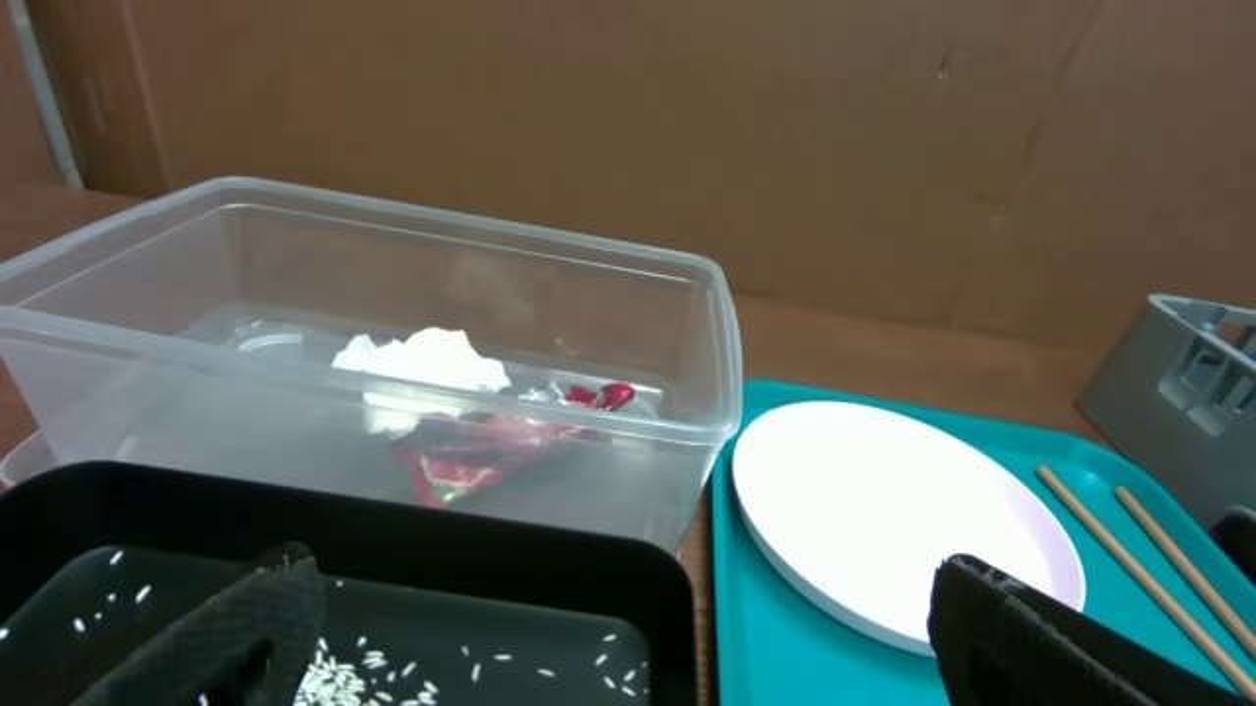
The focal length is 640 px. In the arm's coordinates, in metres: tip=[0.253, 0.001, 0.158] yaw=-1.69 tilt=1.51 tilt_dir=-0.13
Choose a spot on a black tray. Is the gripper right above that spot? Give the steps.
Black tray: at (452, 581)
Where the gripper would land: below the picture
Offset right in the picture ≈ -0.050 m
Offset up in the picture ≈ 0.125 m
Picture right, in the arm's axes = (cos(yaw), sin(yaw)) = (cos(-1.69), sin(-1.69)) = (-0.119, -0.993)
Picture up, in the arm's axes = (-sin(yaw), cos(yaw)) = (0.993, -0.119)
Move = offset right × picture right + offset up × picture up = -0.050 × (-0.119, -0.993) + 0.125 × (0.993, -0.119) = (0.130, 0.035) m
New position = tip + move = (0.253, 0.001) + (0.130, 0.035) = (0.383, 0.036) m
Length of the move = √(0.130² + 0.035²) = 0.135 m
Lined up (within 0.02 m)? 0.135 ≥ 0.02, so no
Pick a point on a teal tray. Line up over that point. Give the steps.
Teal tray: at (799, 659)
Where the gripper would land: below the picture
Offset right in the picture ≈ 0.105 m
Offset up in the picture ≈ 0.109 m
Picture right, in the arm's axes = (cos(yaw), sin(yaw)) = (cos(-1.69), sin(-1.69)) = (-0.119, -0.993)
Picture up, in the arm's axes = (-sin(yaw), cos(yaw)) = (0.993, -0.119)
Move = offset right × picture right + offset up × picture up = 0.105 × (-0.119, -0.993) + 0.109 × (0.993, -0.119) = (0.096, -0.117) m
New position = tip + move = (0.253, 0.001) + (0.096, -0.117) = (0.349, -0.116) m
Length of the move = √(0.096² + (-0.117)²) = 0.151 m
Lined up before moving (within 0.02 m)? 0.151 ≥ 0.02, so no
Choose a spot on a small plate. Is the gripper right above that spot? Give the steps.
Small plate: at (874, 497)
Where the gripper would land: below the picture
Offset right in the picture ≈ 0.173 m
Offset up in the picture ≈ 0.218 m
Picture right, in the arm's axes = (cos(yaw), sin(yaw)) = (cos(-1.69), sin(-1.69)) = (-0.119, -0.993)
Picture up, in the arm's axes = (-sin(yaw), cos(yaw)) = (0.993, -0.119)
Move = offset right × picture right + offset up × picture up = 0.173 × (-0.119, -0.993) + 0.218 × (0.993, -0.119) = (0.196, -0.198) m
New position = tip + move = (0.253, 0.001) + (0.196, -0.198) = (0.449, -0.197) m
Length of the move = √(0.196² + (-0.198)²) = 0.279 m
Lined up (within 0.02 m)? 0.279 ≥ 0.02, so no
